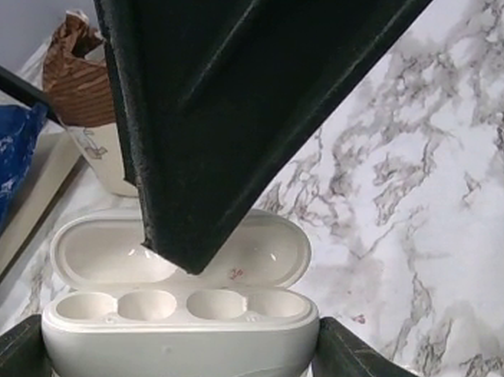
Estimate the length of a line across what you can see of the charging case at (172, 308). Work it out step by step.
Physical size: about 6.3 cm
Edges: (46, 308), (315, 308)
Apparent size = 315 - 46 = 269 px
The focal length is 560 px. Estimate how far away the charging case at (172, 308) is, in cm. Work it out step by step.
Distance = focal length * physical size / apparent size = 560 * 6.3 / 269 = 13.1 cm
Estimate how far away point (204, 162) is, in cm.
11.6
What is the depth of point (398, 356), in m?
0.333
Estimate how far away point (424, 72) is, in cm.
49.2
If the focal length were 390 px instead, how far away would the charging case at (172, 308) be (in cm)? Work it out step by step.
Distance = focal length * physical size / apparent size = 390 * 6.3 / 269 = 9.1 cm
